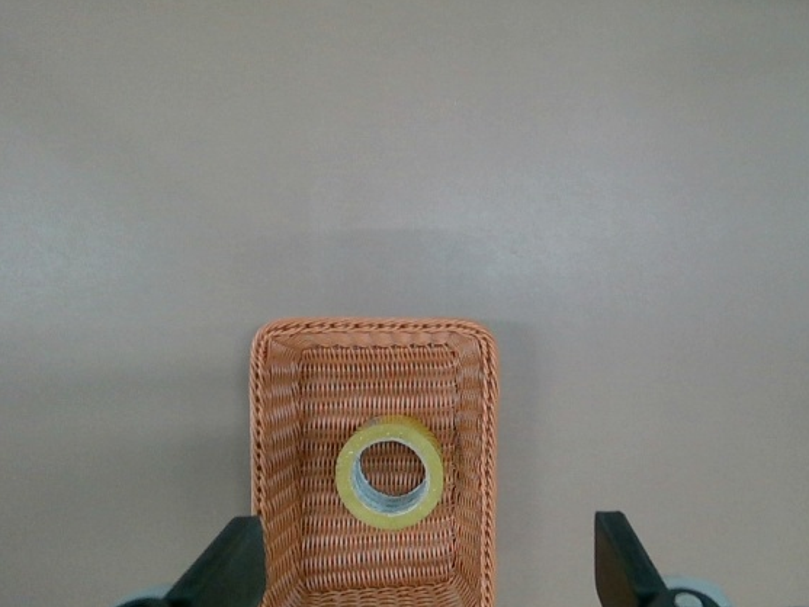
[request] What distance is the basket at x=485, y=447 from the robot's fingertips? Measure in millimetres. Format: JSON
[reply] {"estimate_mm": 410}
